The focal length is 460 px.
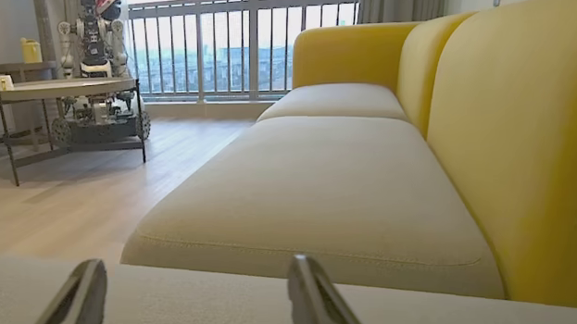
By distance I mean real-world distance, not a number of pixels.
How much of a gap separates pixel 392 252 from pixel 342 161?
0.413m

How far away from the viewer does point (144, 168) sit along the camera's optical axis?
2.396m

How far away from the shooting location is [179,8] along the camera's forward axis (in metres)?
4.124

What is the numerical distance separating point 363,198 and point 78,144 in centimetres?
242.9

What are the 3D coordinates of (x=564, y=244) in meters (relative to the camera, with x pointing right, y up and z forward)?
(0.319, -0.100, 0.598)

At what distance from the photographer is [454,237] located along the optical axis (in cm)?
71.0

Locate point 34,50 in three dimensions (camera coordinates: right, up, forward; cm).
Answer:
(-172.8, 78.9, 300.4)

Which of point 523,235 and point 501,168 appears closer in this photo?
point 523,235

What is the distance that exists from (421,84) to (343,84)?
987 millimetres

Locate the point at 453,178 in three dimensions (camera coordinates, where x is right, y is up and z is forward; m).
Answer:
(0.354, -0.041, 1.105)

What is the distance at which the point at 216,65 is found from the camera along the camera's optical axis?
4.198m

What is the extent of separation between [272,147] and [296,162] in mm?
163

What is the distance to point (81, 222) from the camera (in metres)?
1.643

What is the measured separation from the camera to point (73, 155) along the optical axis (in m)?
2.703

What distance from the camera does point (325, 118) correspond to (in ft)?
5.410

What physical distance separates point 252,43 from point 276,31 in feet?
0.712

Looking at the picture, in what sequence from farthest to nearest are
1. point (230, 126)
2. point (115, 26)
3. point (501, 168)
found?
point (230, 126) → point (115, 26) → point (501, 168)

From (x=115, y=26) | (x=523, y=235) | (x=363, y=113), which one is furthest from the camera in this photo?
(x=115, y=26)

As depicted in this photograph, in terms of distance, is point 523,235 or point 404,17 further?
point 404,17

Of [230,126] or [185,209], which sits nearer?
[185,209]

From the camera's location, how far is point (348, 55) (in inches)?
114.54

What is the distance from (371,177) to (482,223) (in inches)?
8.16

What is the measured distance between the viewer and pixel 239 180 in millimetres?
913
